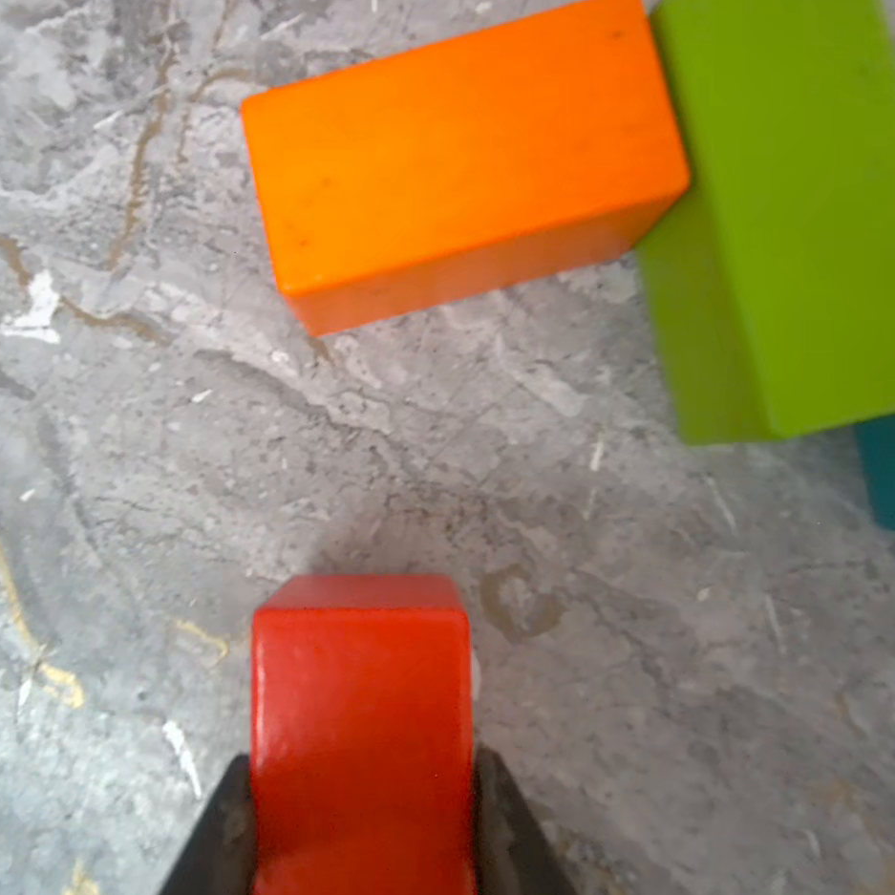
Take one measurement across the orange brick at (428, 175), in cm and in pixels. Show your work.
Real size ~ 6.0 cm
Endpoints: (264, 221), (672, 109)
Size in the image = sqrt((672 - 264)**2 + (221 - 109)**2) = 423 px
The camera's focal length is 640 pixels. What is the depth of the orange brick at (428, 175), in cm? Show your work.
Distance from the camera = focal length * real size / size in the image = 640 * 6.0 / 423 = 9.1 cm
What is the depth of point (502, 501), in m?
0.12
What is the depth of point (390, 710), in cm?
8.4
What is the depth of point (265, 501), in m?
0.12
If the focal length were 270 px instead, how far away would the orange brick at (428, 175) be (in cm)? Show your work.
Distance from the camera = focal length * real size / size in the image = 270 * 6.0 / 423 = 3.8 cm
